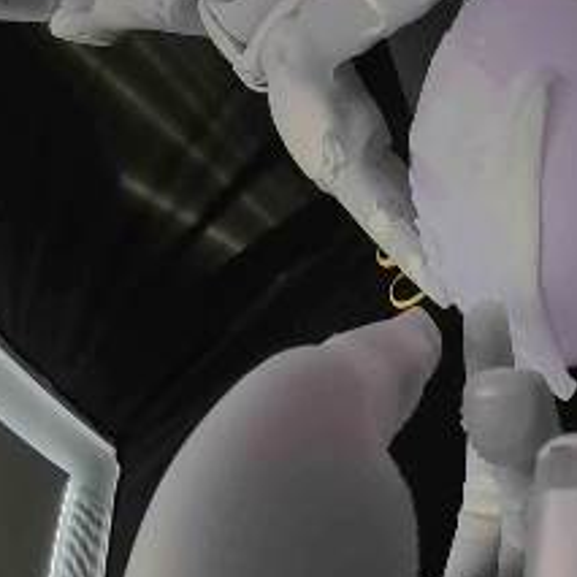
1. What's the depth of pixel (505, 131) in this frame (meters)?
0.12 m
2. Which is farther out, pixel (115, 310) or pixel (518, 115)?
pixel (115, 310)
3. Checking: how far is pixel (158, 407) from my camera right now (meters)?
1.53 m
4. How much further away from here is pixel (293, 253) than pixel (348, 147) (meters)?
1.13 m
